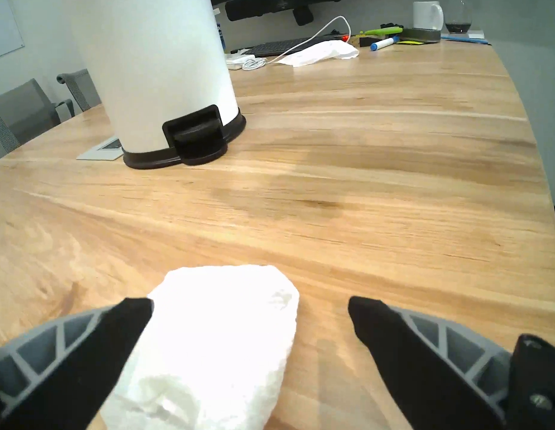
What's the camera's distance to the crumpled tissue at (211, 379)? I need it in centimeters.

9.9 cm.

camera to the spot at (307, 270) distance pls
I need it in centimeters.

17.5 cm.

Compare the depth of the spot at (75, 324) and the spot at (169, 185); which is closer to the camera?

The spot at (75, 324).

